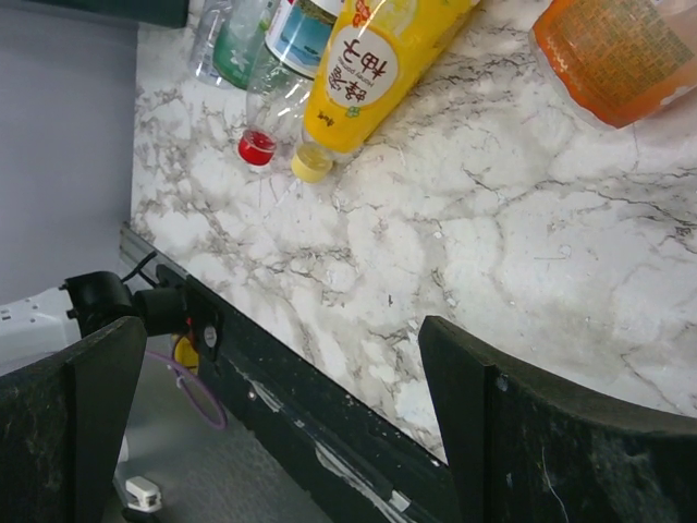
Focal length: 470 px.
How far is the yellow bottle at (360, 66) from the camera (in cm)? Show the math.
Real span ≈ 5.9 cm
Opposite edges: (329, 39), (400, 100)
Span in pixels = √((400 − 329)² + (100 − 39)²) = 94 px
Distance = focal length × real span / span in pixels = 470 × 5.9 / 94 = 29.5 cm
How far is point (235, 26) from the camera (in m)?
0.389
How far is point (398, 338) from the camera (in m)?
0.353
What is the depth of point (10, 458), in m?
0.078
